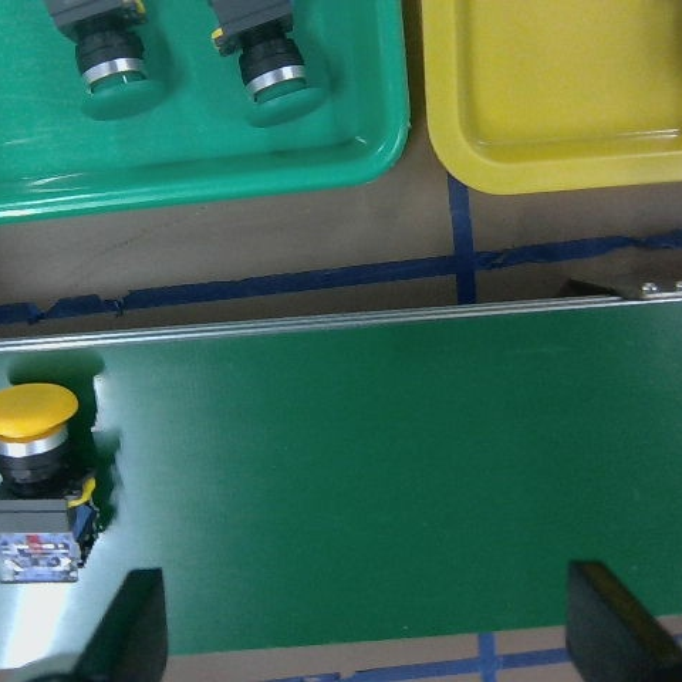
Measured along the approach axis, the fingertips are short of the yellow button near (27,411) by 10.5 centimeters.
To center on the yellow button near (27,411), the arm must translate left.
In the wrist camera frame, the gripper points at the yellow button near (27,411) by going up.
